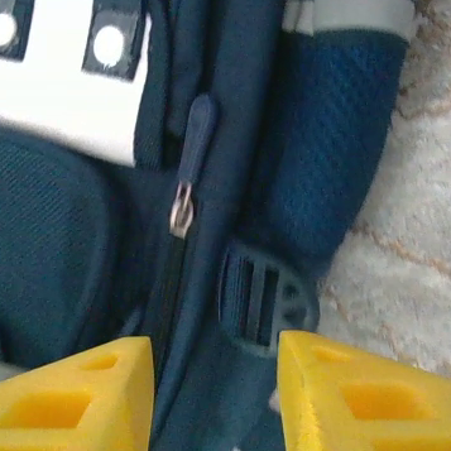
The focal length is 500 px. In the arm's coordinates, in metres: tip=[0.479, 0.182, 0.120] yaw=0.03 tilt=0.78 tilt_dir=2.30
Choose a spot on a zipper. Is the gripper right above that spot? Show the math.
Zipper: at (201, 125)
Going straight down, the gripper lands at: (362, 294)
Error right in the picture: about -0.036 m
Error up in the picture: about 0.057 m
Picture right, in the arm's axes = (cos(yaw), sin(yaw)) = (cos(0.03), sin(0.03)) = (1.000, 0.030)
Picture up, in the arm's axes = (-sin(yaw), cos(yaw)) = (-0.030, 1.000)
Move = error right * picture right + error up * picture up = -0.036 * (1.000, 0.030) + 0.057 * (-0.030, 1.000) = (-0.038, 0.056) m
New position = tip + move = (0.479, 0.182) + (-0.038, 0.056) = (0.441, 0.238) m
Distance to move = sqrt((-0.038)^2 + 0.056^2) = 0.068 m
Lined up (within 0.02 m)? 0.068 >= 0.02, so no
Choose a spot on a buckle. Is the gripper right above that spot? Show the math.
Buckle: at (268, 300)
Going straight down, the gripper lands at: (362, 294)
Error right in the picture: about -0.018 m
Error up in the picture: about 0.003 m
Picture right, in the arm's axes = (cos(yaw), sin(yaw)) = (cos(0.03), sin(0.03)) = (1.000, 0.030)
Picture up, in the arm's axes = (-sin(yaw), cos(yaw)) = (-0.030, 1.000)
Move = error right * picture right + error up * picture up = -0.018 * (1.000, 0.030) + 0.003 * (-0.030, 1.000) = (-0.018, 0.002) m
New position = tip + move = (0.479, 0.182) + (-0.018, 0.002) = (0.461, 0.184) m
Distance to move = sqrt((-0.018)^2 + 0.002^2) = 0.018 m
Lined up (within 0.02 m)? 0.018 < 0.02, so yes
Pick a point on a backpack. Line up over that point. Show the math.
Backpack: at (102, 87)
Going straight down, the gripper lands at: (362, 294)
Error right in the picture: about -0.076 m
Error up in the picture: about 0.075 m
Picture right, in the arm's axes = (cos(yaw), sin(yaw)) = (cos(0.03), sin(0.03)) = (1.000, 0.030)
Picture up, in the arm's axes = (-sin(yaw), cos(yaw)) = (-0.030, 1.000)
Move = error right * picture right + error up * picture up = -0.076 * (1.000, 0.030) + 0.075 * (-0.030, 1.000) = (-0.078, 0.073) m
New position = tip + move = (0.479, 0.182) + (-0.078, 0.073) = (0.401, 0.255) m
Distance to move = sqrt((-0.078)^2 + 0.073^2) = 0.107 m
Lined up to begin with (within 0.02 m)? 0.107 >= 0.02, so no
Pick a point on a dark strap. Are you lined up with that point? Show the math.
Dark strap: at (263, 445)
Going straight down, the gripper lands at: (362, 294)
Error right in the picture: about -0.040 m
Error up in the picture: about -0.060 m
Picture right, in the arm's axes = (cos(yaw), sin(yaw)) = (cos(0.03), sin(0.03)) = (1.000, 0.030)
Picture up, in the arm's axes = (-sin(yaw), cos(yaw)) = (-0.030, 1.000)
Move = error right * picture right + error up * picture up = -0.040 * (1.000, 0.030) + (-0.060) * (-0.030, 1.000) = (-0.038, -0.061) m
New position = tip + move = (0.479, 0.182) + (-0.038, -0.061) = (0.441, 0.121) m
Distance to move = sqrt((-0.038)^2 + (-0.061)^2) = 0.072 m
Lined up (within 0.02 m)? 0.072 >= 0.02, so no
